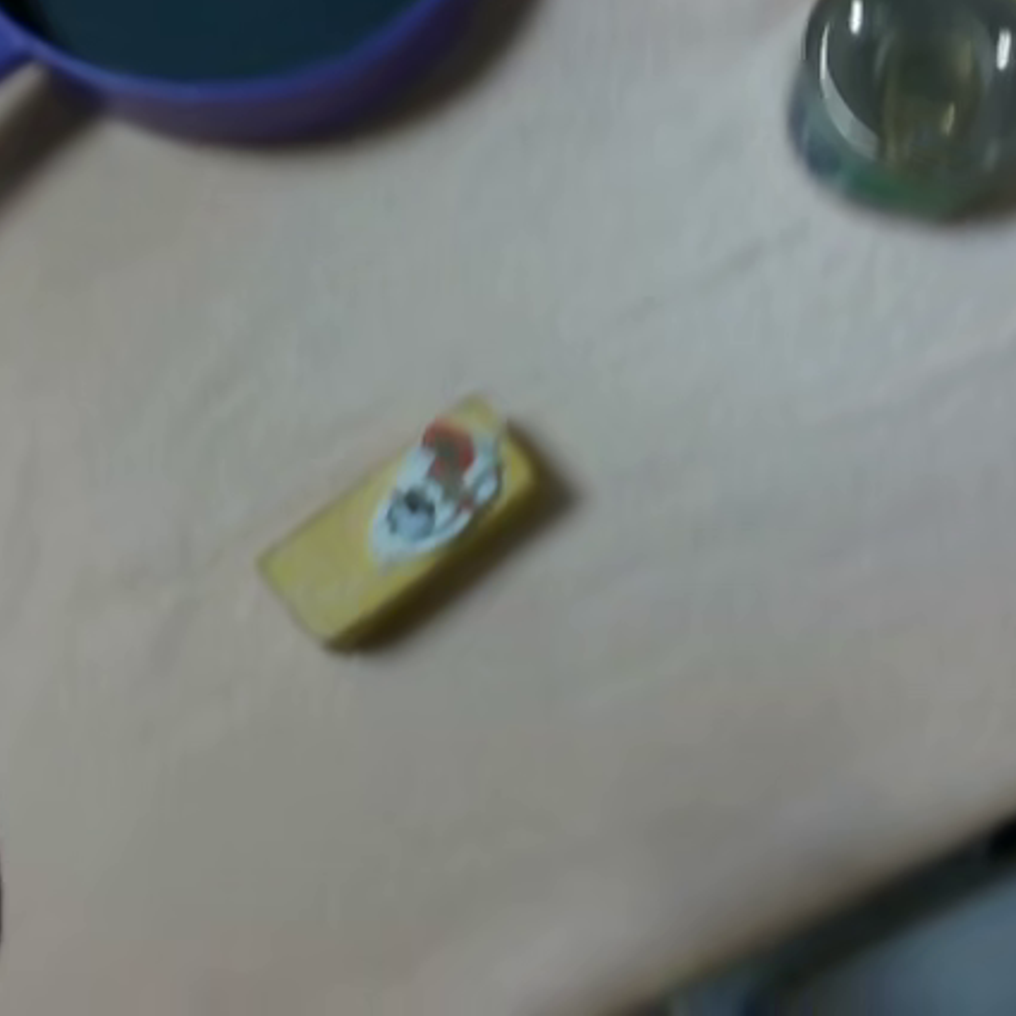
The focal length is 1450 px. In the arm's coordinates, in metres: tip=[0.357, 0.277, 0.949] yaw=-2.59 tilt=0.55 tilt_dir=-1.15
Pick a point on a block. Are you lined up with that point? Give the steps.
Block: at (412, 522)
Where the gripper would land: (458, 710)
Error right in the image ≈ -0.012 m
Error up in the image ≈ 0.042 m
Image right, in the arm's axes = (cos(yaw), sin(yaw)) = (cos(-2.59), sin(-2.59)) = (-0.852, -0.524)
Image up, in the arm's axes = (-sin(yaw), cos(yaw)) = (0.524, -0.852)
Move = error right · image right + error up · image up = -0.012 · (-0.852, -0.524) + 0.042 · (0.524, -0.852) = (0.032, -0.029) m
Goal = tip + move = (0.357, 0.277) + (0.032, -0.029) = (0.389, 0.248) m
Length of the move = √(0.032² + (-0.029)²) = 0.043 m
Lined up (within 0.02 m)? 0.043 ≥ 0.02, so no
